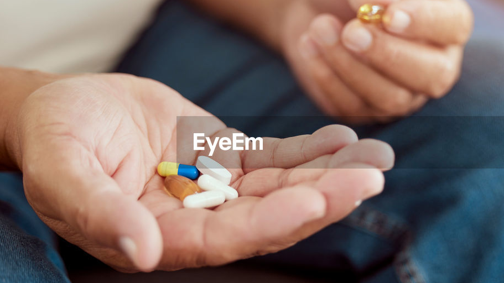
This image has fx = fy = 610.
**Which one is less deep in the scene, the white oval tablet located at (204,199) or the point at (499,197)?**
white oval tablet located at (204,199)

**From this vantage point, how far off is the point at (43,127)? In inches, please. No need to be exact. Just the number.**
10

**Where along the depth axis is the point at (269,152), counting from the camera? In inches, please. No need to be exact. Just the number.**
11

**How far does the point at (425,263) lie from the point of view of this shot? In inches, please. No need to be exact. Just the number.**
15

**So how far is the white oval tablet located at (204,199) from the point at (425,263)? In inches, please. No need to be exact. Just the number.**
7

